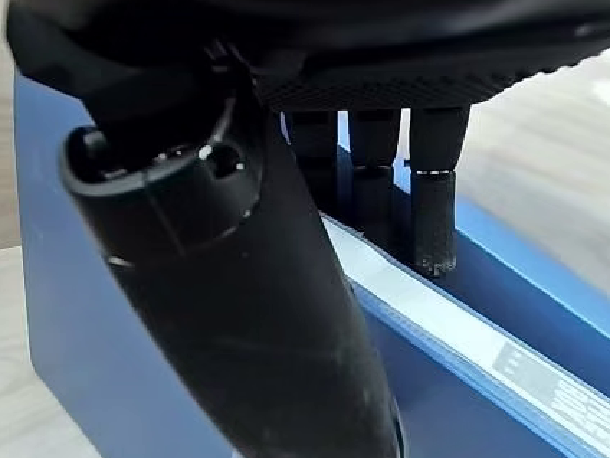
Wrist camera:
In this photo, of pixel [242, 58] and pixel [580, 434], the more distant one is pixel [580, 434].
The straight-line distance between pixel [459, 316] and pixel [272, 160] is 76 mm.
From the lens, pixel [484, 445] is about 102 mm away.
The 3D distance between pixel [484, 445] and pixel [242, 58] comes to 100 mm.
